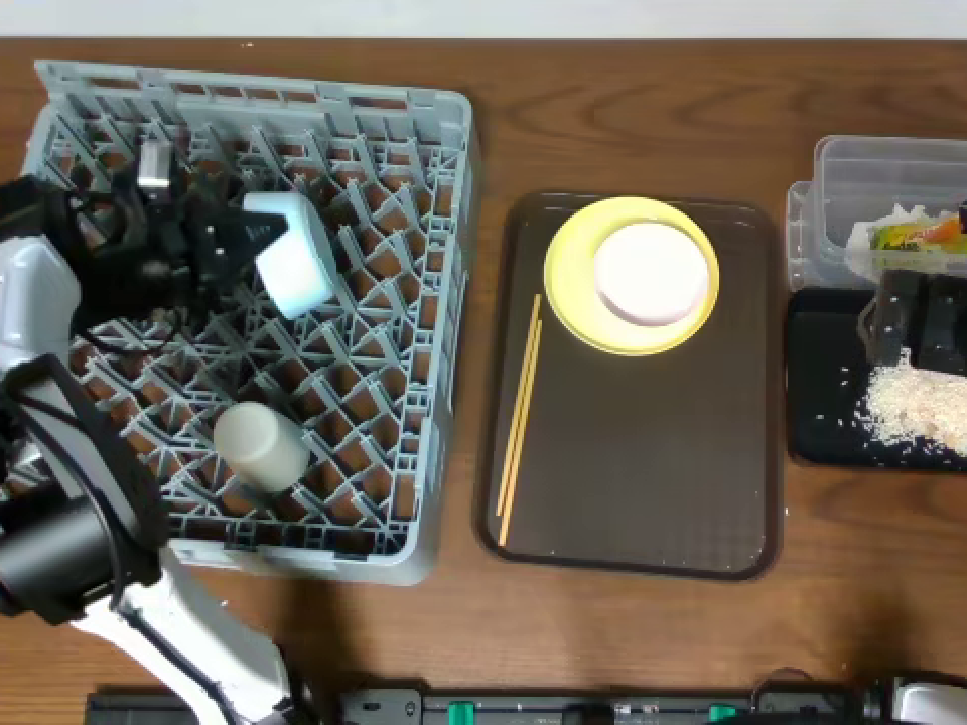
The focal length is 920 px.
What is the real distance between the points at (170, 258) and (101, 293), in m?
0.064
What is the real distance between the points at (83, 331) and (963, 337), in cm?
65.9
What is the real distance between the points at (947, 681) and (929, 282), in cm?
30.3
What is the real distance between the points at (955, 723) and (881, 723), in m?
0.118
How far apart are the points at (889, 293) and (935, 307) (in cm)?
3.2
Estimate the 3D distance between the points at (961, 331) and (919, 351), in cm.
3.0
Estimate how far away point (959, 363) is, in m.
0.624
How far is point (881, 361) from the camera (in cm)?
64.6
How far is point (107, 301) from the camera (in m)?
0.727
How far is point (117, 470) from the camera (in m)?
0.510
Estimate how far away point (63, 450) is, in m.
0.487
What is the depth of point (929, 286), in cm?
62.2
